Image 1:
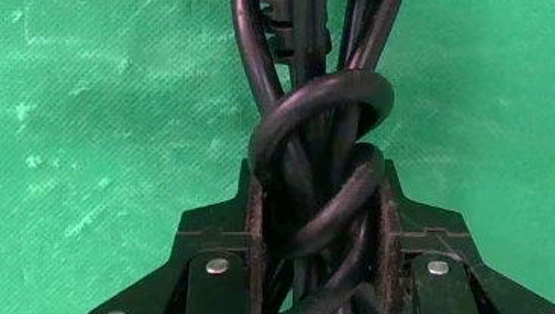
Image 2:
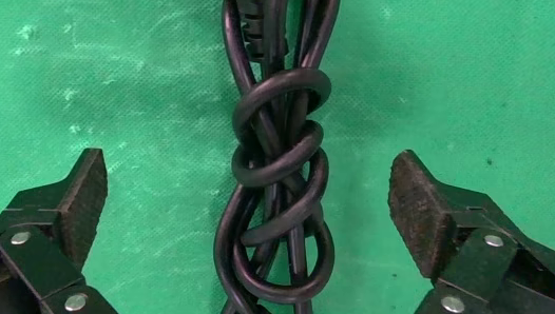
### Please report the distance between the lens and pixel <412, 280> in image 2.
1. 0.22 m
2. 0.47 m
1

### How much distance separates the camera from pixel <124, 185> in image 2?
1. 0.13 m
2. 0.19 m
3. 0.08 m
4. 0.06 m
2

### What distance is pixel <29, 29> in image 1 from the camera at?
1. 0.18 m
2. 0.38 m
1

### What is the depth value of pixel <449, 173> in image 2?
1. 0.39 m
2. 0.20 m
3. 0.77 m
2

